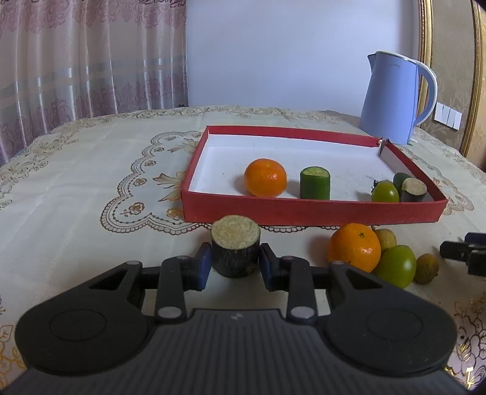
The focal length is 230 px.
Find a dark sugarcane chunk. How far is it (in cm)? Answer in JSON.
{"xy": [235, 235], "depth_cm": 14.3}
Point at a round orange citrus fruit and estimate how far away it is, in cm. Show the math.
Pixel: (265, 177)
Edges: (244, 178), (286, 178)
Size in the image = 286 - 244 = 42 px
Actual size ≈ 4.4 cm
Distance = focal length * actual size / size in the image = 230 * 4.4 / 42 = 24.1 cm
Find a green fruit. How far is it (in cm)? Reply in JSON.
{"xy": [397, 265], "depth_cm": 13.1}
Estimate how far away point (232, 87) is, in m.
1.166
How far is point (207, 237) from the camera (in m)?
0.193
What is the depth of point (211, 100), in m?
1.239
